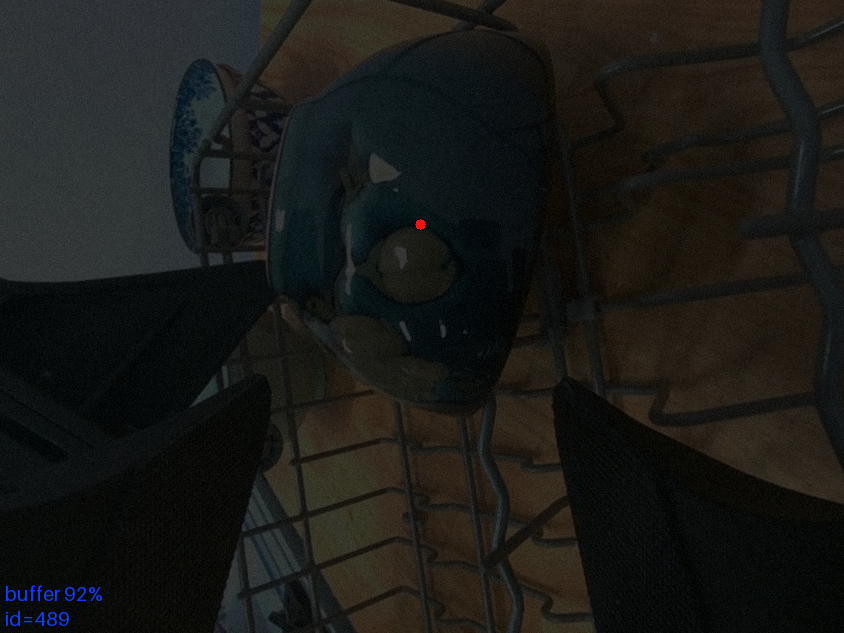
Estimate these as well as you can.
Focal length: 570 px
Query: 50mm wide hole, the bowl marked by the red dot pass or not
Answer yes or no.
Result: No
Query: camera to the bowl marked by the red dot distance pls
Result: 131mm
